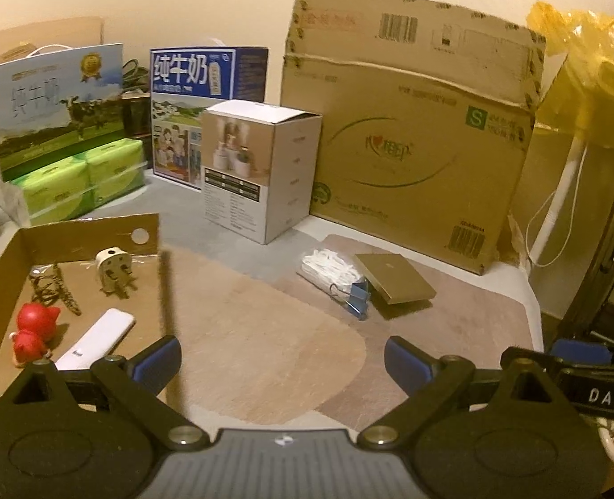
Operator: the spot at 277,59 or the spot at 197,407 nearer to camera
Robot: The spot at 197,407
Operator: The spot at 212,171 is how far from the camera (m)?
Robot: Approximately 0.477 m
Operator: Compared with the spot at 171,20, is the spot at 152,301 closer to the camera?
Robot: Yep
